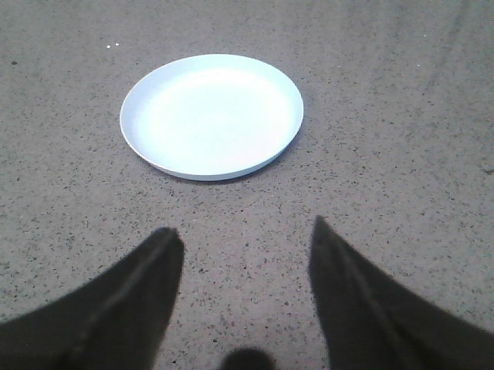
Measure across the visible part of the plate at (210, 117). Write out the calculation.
Physical size ≈ 17.9 cm
Edge pixels: (120, 117), (302, 117)
Apparent size = 302 - 120 = 182 px
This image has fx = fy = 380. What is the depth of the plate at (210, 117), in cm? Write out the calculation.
Depth = focal length × physical size / apparent size = 380 × 17.9 / 182 = 37.4 cm
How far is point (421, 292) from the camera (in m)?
0.27
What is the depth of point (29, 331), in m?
0.07
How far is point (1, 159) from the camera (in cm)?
36.5
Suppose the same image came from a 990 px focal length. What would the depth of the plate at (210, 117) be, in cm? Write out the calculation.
Depth = focal length × physical size / apparent size = 990 × 17.9 / 182 = 97.4 cm
